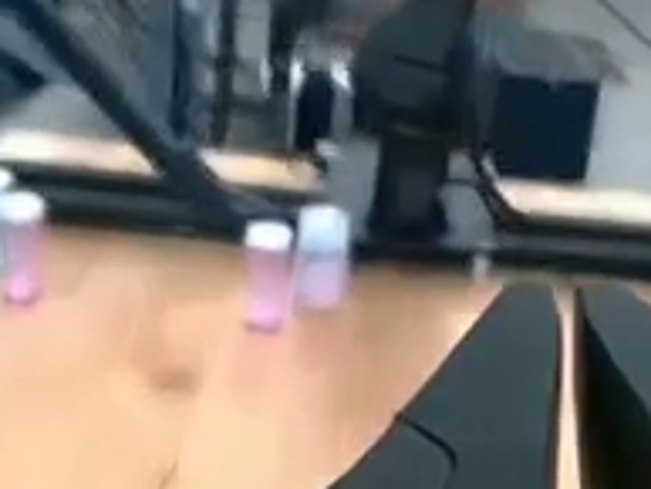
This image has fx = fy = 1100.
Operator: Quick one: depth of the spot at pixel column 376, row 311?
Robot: 72 cm
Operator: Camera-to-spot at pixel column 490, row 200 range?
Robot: 84 cm
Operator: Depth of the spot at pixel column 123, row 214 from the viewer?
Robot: 83 cm
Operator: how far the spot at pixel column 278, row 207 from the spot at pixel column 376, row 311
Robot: 15 cm
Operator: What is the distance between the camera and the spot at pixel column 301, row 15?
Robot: 54 cm
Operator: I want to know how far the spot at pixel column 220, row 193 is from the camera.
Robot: 83 cm
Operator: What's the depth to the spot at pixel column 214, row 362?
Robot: 65 cm
